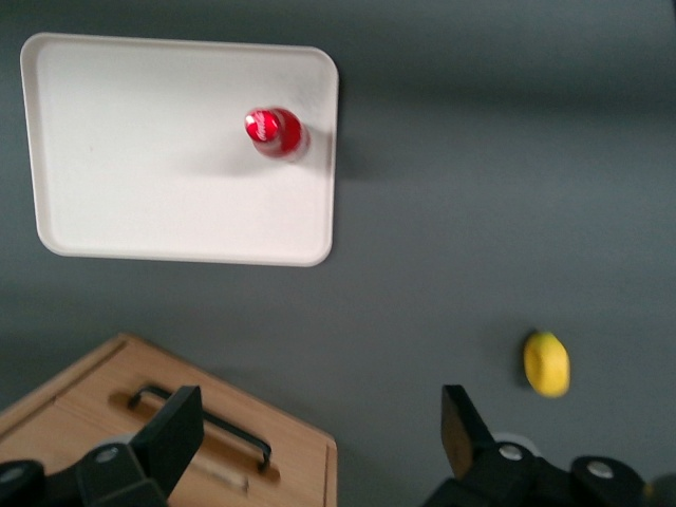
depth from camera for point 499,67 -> around 19.7 in
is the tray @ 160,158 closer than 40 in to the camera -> yes
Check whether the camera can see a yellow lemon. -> yes
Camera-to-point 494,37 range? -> around 19.4 in
